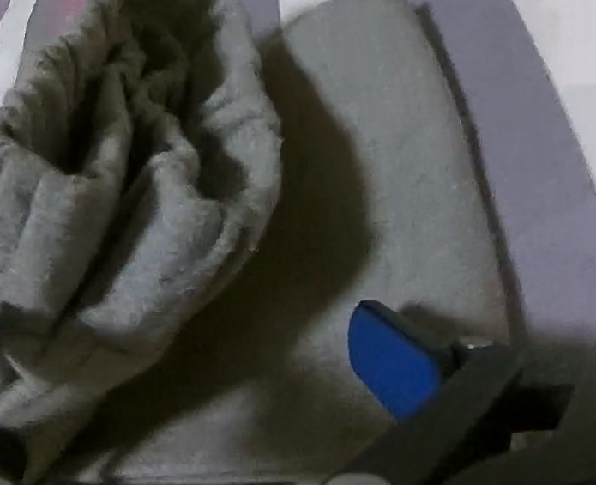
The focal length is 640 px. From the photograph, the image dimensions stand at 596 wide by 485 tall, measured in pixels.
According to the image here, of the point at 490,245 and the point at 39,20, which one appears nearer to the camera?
the point at 490,245

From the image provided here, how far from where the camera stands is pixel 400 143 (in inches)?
7.63

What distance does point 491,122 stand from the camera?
0.641 feet

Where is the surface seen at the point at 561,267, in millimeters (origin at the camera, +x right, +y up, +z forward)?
(72, -8, 163)

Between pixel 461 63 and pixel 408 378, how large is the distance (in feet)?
0.450

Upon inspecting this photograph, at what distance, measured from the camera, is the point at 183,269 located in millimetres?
147

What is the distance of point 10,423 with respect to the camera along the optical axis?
15.0cm

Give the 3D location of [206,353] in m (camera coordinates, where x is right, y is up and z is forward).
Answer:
(-0.027, -0.034, 0.189)

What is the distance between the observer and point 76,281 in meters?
0.144

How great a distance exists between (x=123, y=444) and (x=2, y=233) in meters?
0.087

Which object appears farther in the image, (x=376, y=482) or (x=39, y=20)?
(x=39, y=20)

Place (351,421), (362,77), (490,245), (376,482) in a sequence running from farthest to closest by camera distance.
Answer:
(362,77) → (490,245) → (351,421) → (376,482)

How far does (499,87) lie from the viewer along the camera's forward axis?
199 millimetres

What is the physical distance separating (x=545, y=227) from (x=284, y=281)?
77 mm

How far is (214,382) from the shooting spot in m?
0.184

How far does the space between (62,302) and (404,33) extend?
0.483 feet

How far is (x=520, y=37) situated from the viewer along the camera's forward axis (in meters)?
0.201
